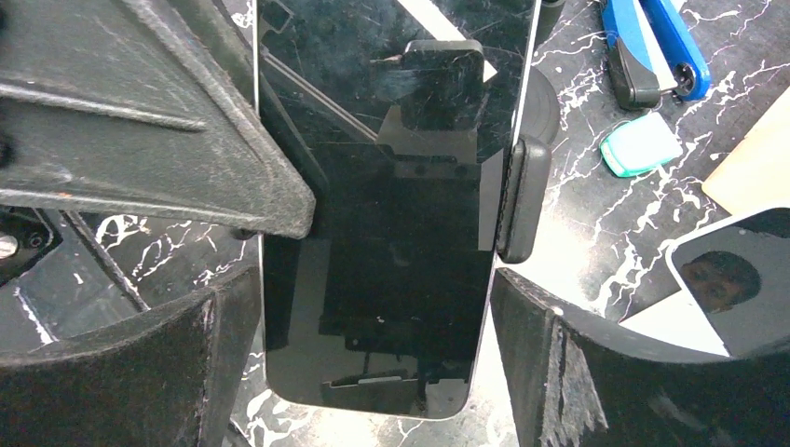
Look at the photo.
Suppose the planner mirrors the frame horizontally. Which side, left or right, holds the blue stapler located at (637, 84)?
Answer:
Left.
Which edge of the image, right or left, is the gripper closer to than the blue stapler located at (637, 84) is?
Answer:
Left.
